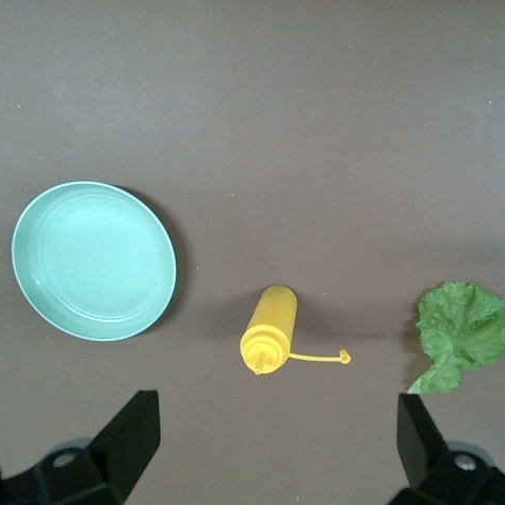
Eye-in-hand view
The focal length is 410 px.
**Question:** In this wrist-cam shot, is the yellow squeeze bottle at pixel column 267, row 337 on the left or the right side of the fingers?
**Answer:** left

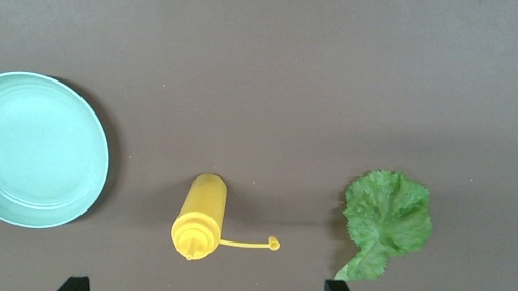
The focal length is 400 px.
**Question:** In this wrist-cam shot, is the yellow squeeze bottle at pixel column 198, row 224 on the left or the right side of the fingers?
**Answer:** left

